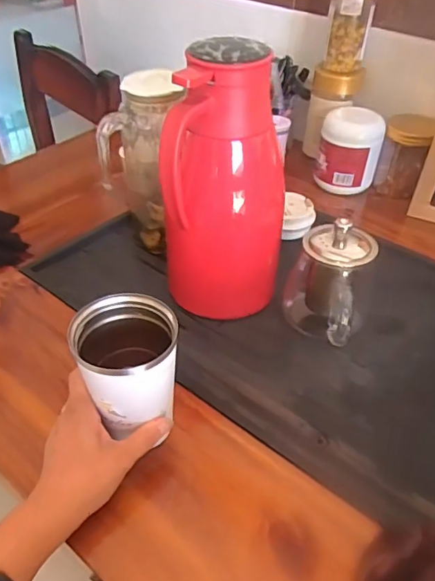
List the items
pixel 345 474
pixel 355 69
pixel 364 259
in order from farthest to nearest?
pixel 355 69, pixel 364 259, pixel 345 474

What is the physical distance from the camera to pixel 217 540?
375 millimetres

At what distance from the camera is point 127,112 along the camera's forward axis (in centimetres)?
59.2

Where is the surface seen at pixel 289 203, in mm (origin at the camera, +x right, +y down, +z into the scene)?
(99, -113, 701)

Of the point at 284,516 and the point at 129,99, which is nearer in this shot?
the point at 284,516

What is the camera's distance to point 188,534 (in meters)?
0.381

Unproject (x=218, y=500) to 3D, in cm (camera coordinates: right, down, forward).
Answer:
(0.1, 18.5, 40.3)

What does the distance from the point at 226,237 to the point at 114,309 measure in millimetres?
174

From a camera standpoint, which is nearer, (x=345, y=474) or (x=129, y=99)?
(x=345, y=474)

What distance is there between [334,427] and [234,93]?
0.325m

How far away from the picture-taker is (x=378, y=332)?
0.562 metres

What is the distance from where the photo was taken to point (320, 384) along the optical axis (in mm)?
511

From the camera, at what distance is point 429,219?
71.9 centimetres

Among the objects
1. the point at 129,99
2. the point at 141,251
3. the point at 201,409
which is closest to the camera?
the point at 201,409

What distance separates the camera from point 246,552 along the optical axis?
366 millimetres

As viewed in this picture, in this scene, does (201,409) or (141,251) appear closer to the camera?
(201,409)

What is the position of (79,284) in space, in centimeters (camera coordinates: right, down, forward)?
(-17.2, -0.3, 61.3)

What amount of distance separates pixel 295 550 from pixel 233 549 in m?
0.050

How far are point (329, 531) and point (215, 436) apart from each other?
134 millimetres

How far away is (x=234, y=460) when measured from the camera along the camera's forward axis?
0.433m

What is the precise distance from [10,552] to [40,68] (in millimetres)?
1088

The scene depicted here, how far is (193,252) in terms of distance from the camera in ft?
1.752

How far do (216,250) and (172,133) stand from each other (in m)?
0.130
